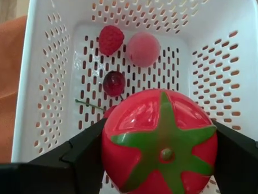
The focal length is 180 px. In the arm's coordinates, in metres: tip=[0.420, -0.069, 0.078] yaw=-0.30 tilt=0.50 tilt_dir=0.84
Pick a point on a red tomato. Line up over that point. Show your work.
Red tomato: pixel (157, 142)
Where the gripper would land: (159, 127)
Offset right in the image ≈ -0.011 m
Offset up in the image ≈ -0.004 m
Image right, in the arm's axes = (cos(yaw), sin(yaw)) = (cos(-0.30), sin(-0.30)) = (0.955, -0.296)
Image up, in the arm's axes = (-sin(yaw), cos(yaw)) = (0.296, 0.955)
Move = offset right × image right + offset up × image up = -0.011 × (0.955, -0.296) + (-0.004) × (0.296, 0.955) = (-0.012, -0.001) m
Goal = tip + move = (0.420, -0.069) + (-0.012, -0.001) = (0.408, -0.070) m
Length of the move = √((-0.012)² + (-0.001)²) = 0.012 m
Lined up already (within 0.02 m)? 0.012 < 0.02, so yes
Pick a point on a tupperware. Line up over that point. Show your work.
Tupperware: pixel (51, 77)
Where the gripper would land: (159, 127)
Offset right in the image ≈ -0.068 m
Offset up in the image ≈ 0.032 m
Image right, in the arm's axes = (cos(yaw), sin(yaw)) = (cos(-0.30), sin(-0.30)) = (0.955, -0.296)
Image up, in the arm's axes = (-sin(yaw), cos(yaw)) = (0.296, 0.955)
Move = offset right × image right + offset up × image up = -0.068 × (0.955, -0.296) + 0.032 × (0.296, 0.955) = (-0.055, 0.051) m
Goal = tip + move = (0.420, -0.069) + (-0.055, 0.051) = (0.365, -0.018) m
Length of the move = √((-0.055)² + 0.051²) = 0.075 m
Lined up already (within 0.02 m)? 0.075 ≥ 0.02, so no
